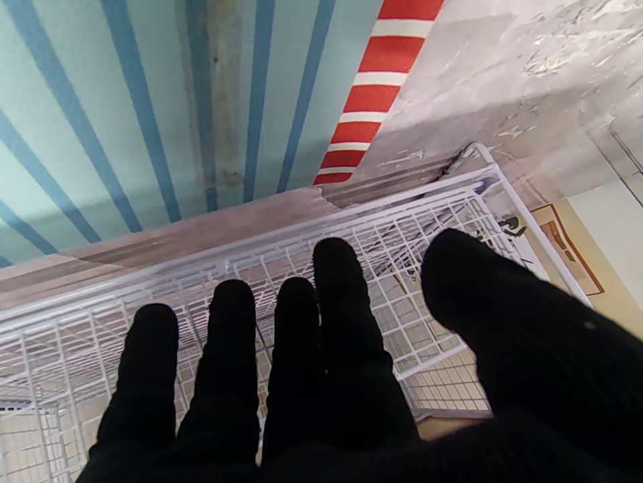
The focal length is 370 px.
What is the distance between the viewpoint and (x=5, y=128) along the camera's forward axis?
95 millimetres

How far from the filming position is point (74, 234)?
15.0cm

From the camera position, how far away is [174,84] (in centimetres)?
10.7

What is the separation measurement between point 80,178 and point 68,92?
37 millimetres

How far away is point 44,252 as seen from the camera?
15.1 centimetres

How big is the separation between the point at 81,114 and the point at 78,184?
1.32 inches

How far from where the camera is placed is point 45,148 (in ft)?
0.35

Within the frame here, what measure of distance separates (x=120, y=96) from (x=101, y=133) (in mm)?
15

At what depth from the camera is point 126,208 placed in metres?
0.15

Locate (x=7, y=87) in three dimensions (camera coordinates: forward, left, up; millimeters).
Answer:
(86, 77, 38)

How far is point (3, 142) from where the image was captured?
0.10 m

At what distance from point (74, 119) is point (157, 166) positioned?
0.113 feet

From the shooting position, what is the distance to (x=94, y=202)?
13.7 centimetres

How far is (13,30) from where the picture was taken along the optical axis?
0.08 metres

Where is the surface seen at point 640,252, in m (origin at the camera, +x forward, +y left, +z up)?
(0.661, -0.563, -0.020)

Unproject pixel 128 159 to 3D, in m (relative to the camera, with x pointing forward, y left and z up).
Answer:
(0.125, 0.067, 0.028)
